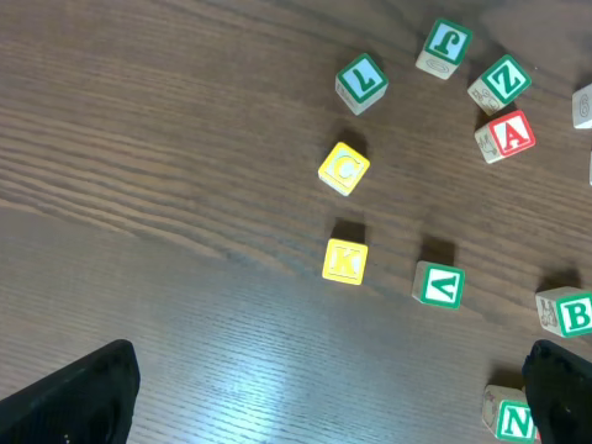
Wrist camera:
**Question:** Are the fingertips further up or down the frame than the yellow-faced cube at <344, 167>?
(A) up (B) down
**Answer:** B

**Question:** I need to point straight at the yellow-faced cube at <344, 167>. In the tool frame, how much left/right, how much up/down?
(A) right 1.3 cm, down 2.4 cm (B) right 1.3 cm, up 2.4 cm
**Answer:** A

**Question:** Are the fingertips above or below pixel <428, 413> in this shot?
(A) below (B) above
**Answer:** B

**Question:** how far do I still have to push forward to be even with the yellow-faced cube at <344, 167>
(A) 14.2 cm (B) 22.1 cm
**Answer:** B

